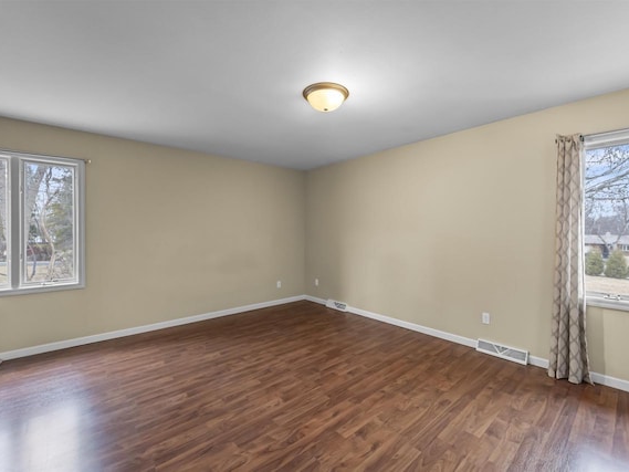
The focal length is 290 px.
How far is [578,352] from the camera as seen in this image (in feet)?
8.16

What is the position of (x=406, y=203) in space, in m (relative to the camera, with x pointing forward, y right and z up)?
(4.06, 1.33, 0.46)

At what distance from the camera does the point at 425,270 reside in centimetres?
384

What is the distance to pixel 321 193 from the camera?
5.49 metres

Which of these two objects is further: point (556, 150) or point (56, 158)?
point (56, 158)

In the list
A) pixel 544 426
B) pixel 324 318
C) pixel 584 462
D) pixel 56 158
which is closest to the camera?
pixel 584 462

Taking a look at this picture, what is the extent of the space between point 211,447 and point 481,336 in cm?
297

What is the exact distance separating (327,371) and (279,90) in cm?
269

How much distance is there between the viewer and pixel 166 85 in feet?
8.29

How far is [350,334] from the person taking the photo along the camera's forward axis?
12.6 ft

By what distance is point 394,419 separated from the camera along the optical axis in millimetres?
2102

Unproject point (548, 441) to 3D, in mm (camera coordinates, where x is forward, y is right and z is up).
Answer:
(1822, 1557, -1361)

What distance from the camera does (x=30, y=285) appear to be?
135 inches

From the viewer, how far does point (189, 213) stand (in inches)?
177

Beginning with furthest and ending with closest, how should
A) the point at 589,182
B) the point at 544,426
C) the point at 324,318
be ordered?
the point at 324,318 > the point at 589,182 > the point at 544,426

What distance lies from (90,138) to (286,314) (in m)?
3.60

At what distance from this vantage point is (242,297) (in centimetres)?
506

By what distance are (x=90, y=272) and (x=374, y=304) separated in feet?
12.7

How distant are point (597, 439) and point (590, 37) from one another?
2.64 meters

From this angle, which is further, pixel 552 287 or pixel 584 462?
pixel 552 287

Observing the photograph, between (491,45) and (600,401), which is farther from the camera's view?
(600,401)

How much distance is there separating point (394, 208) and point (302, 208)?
2.16 m

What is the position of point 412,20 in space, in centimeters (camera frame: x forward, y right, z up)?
(167, 59, 128)
